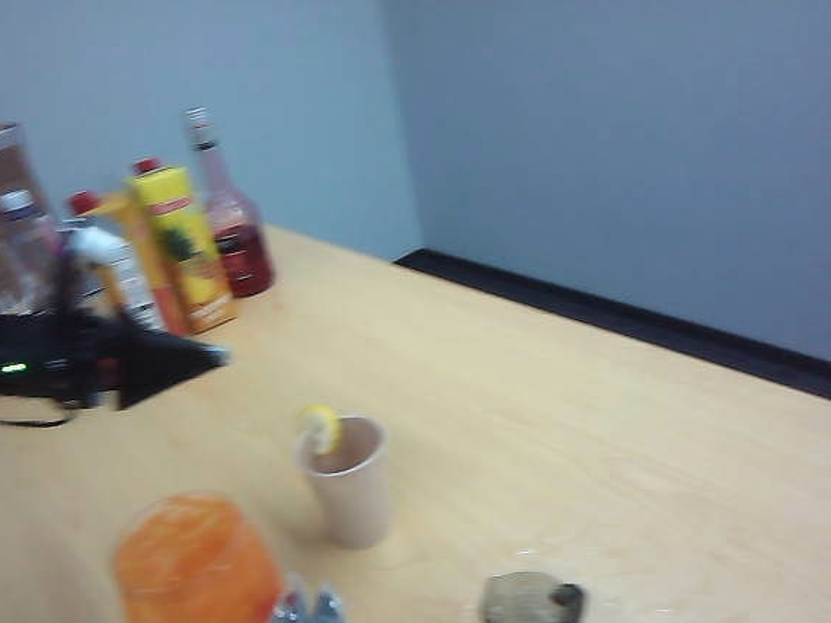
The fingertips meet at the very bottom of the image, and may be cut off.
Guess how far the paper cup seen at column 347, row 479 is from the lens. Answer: 51.0 cm
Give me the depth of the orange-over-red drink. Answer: 30.5 cm
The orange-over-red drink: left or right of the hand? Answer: Left
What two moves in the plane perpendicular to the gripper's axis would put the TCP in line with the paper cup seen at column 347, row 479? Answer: Left by 1.8 cm and down by 27.2 cm
